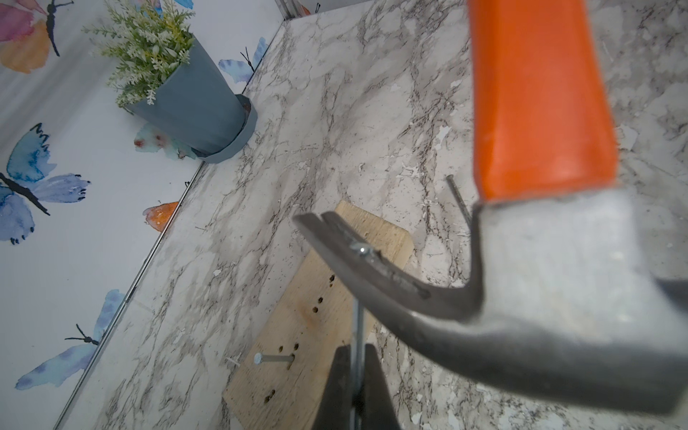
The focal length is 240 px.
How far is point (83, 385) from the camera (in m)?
0.330
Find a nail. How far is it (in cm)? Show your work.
Pixel: (259, 359)
Endpoints: (254, 358), (294, 356)
Apparent span = √((294 − 254)² + (358 − 356)²) = 40 px
True span ≈ 3.4 cm
Distance from the camera = focal length × true span / apparent span = 240 × 3.4 / 40 = 20.4 cm
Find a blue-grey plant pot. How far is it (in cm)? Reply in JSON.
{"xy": [209, 117], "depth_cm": 35.9}
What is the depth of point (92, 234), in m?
0.360
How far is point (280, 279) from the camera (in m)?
0.288
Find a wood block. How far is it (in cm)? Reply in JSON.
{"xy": [273, 396], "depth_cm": 20.3}
